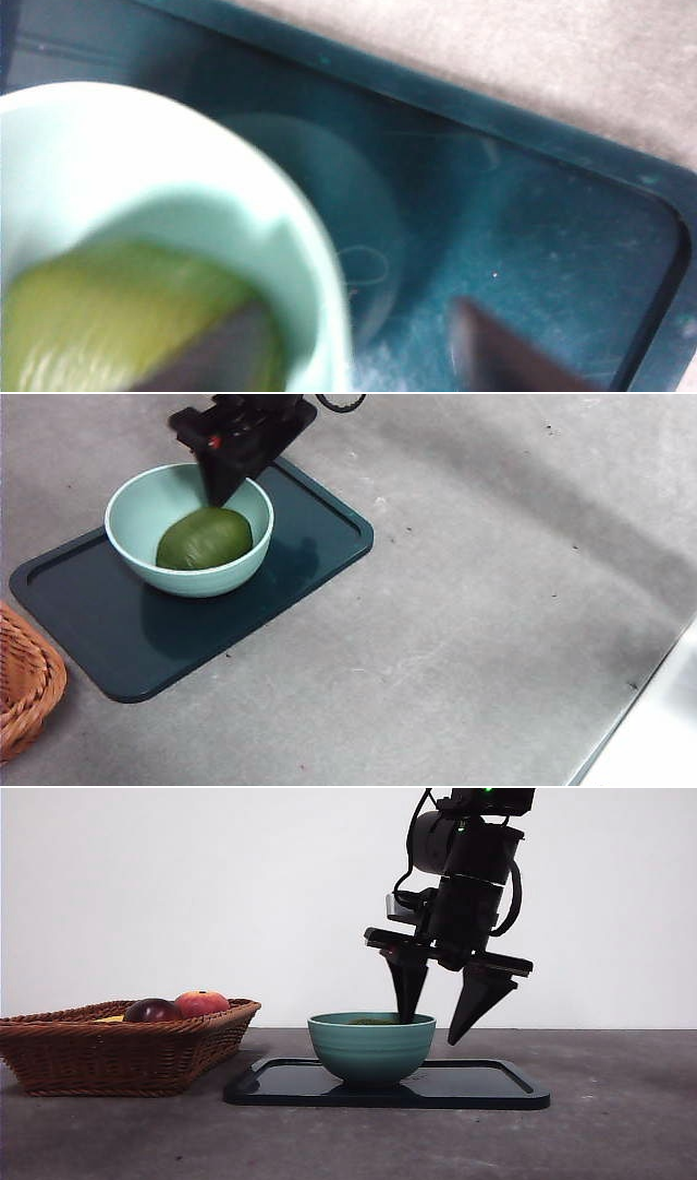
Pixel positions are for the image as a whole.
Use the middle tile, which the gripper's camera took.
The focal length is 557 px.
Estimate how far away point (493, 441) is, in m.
0.637
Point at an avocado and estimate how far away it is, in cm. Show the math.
Pixel: (205, 536)
Edge pixels: (160, 538), (252, 538)
Apparent span = 252 - 160 = 92 px
Real span ≈ 6.8 cm
Depth = focal length * real span / apparent span = 557 * 6.8 / 92 = 41.2 cm
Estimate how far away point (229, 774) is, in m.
0.383
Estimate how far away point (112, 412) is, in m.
0.576
